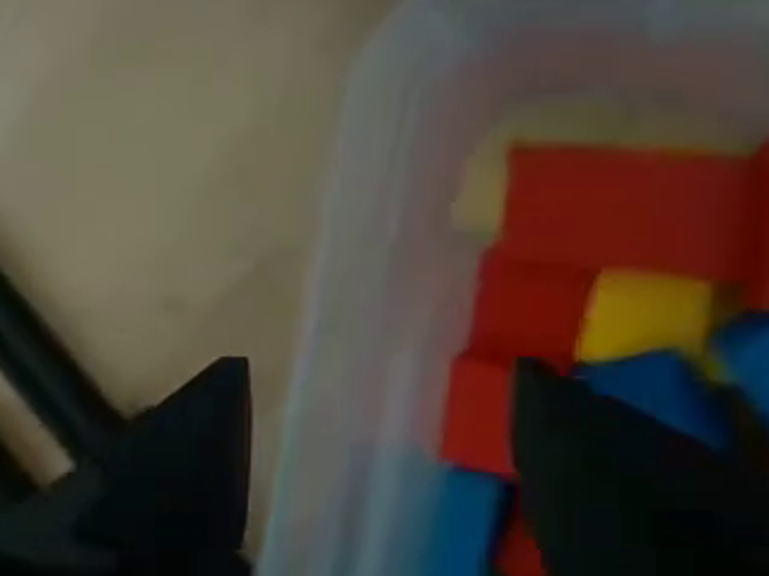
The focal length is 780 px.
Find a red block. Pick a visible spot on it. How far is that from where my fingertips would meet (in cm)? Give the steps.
Where the fingertips would meet: at (386, 394), depth ≈ 11.0 cm
Red block: at (611, 206), depth ≈ 18.9 cm
Ahead = object depth - fingertip depth = 18.9 - 11.0 = 7.9 cm
Right of the fingertips ≈ 6.2 cm
Down from the fingertips ≈ -3.2 cm
Total distance = √(ahead² + right² + down²) = √(7.9² + 6.2² + (-3.2)²) = 10.5 cm
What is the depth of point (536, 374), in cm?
10.0
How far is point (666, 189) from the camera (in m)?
0.18
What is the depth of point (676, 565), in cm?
6.7
